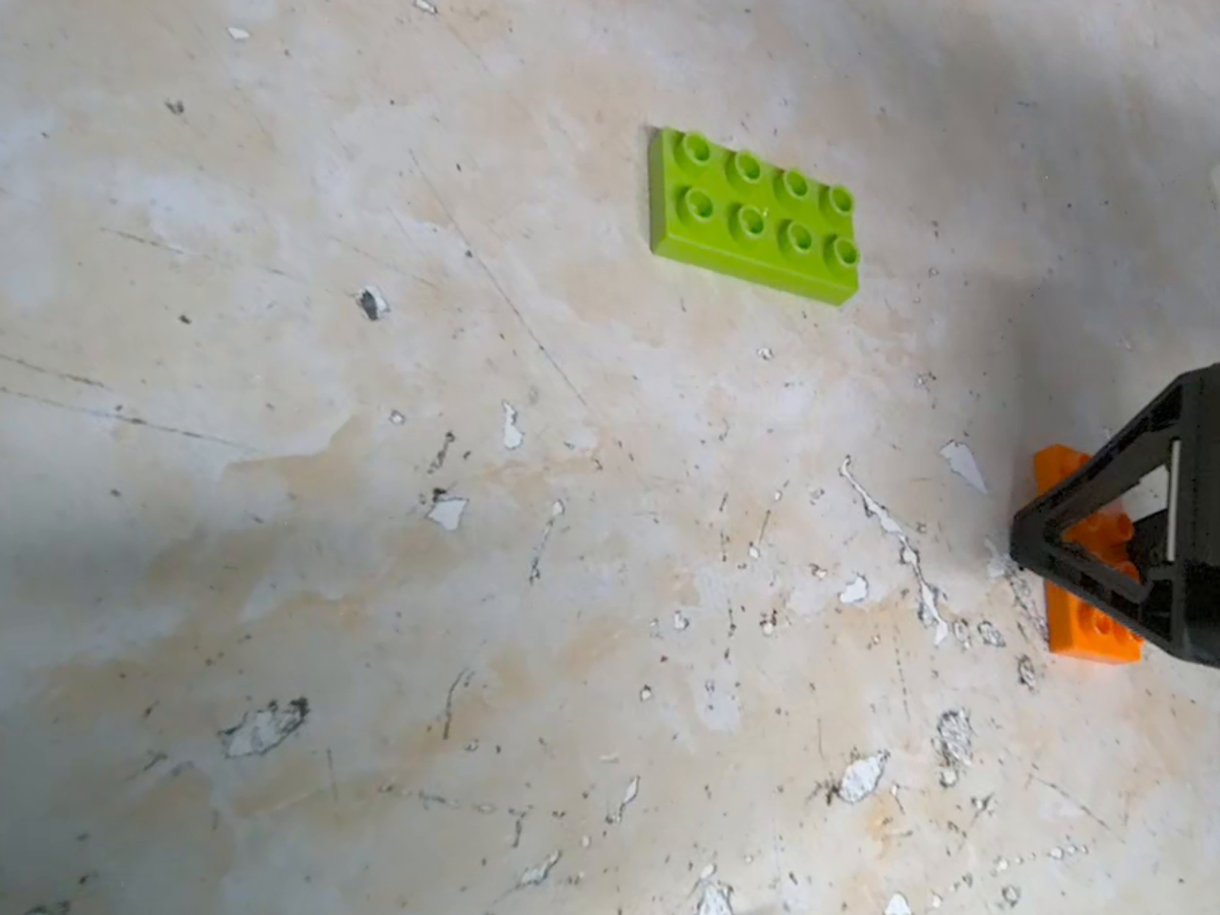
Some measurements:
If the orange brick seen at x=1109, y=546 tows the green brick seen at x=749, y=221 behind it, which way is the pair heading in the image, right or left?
right
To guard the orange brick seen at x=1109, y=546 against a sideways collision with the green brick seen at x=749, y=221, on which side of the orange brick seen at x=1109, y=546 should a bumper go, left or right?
left
